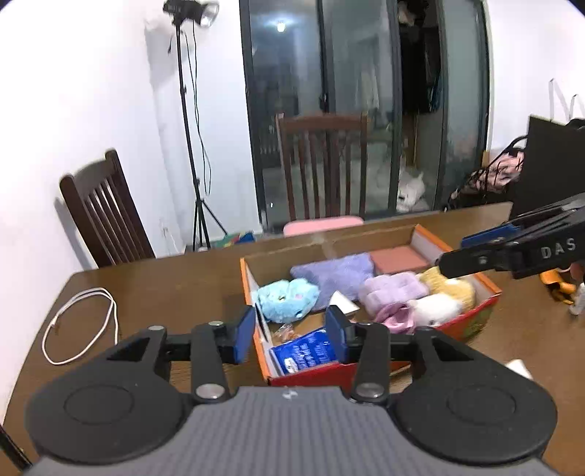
I'd like the distance from the camera to the box at 471,331. Reply in plain English.
Answer:
From the lens, the box at 471,331 is about 1.0 ft away.
Camera distance of the spot at 485,77? Reply in plain English.
Answer:
Looking through the camera, the spot at 485,77 is about 5.7 ft away.
The spot at 489,62 closer than the spot at 479,427? Answer yes or no.
Answer:
No.
Between the spot at 479,427 and the box at 471,331, what's the distance? Reply in plain English.
Answer:
The straight-line distance between the spot at 479,427 and the box at 471,331 is 1.2 ft.
Can you tell if the spot at 505,167 is closer to the camera than the spot at 112,144? Answer yes or no.
Answer:
No.
Estimate the real-world distance between the spot at 112,144 and the spot at 461,81. Reply in plain English.
Answer:
The vector from the spot at 112,144 to the spot at 461,81 has a length of 8.7 ft.
how far is the spot at 489,62 from the spot at 391,120 in real life
Reply in plain English.
Answer:
The distance of the spot at 391,120 from the spot at 489,62 is about 4.5 ft.
